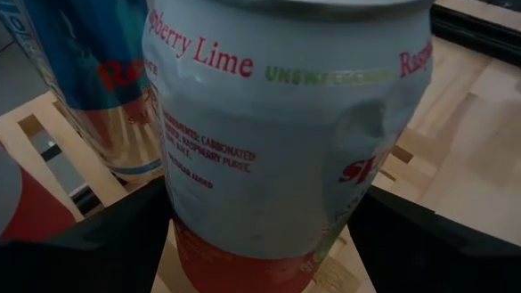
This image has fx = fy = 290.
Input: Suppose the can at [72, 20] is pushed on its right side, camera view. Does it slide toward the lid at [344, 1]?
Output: no
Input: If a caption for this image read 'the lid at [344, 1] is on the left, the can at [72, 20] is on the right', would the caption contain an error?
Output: yes
